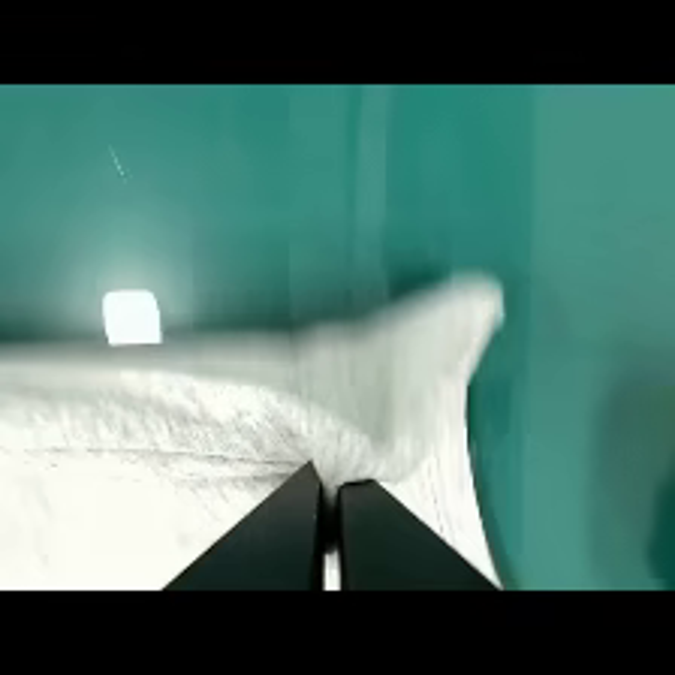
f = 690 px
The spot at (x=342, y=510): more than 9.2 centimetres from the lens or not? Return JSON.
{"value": true}
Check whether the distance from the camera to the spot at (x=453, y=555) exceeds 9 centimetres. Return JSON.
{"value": true}
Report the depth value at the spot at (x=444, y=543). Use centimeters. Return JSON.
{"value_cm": 11.7}
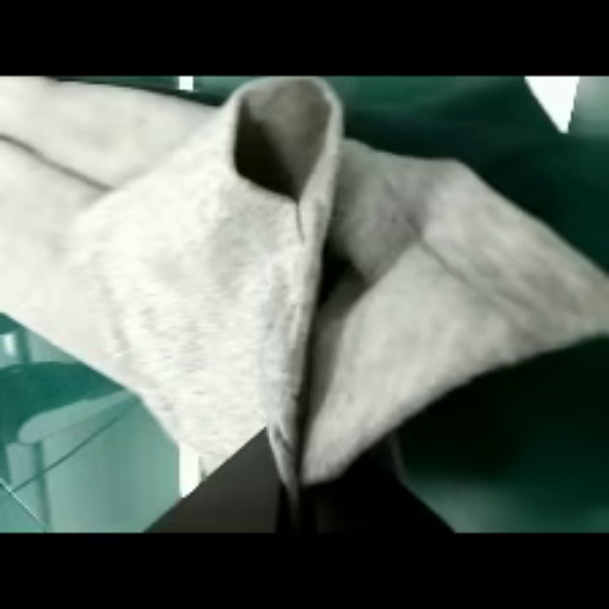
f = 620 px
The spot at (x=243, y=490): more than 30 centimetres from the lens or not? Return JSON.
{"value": false}
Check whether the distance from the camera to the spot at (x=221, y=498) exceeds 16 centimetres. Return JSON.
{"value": false}
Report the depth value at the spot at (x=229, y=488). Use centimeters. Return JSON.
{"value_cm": 11.9}
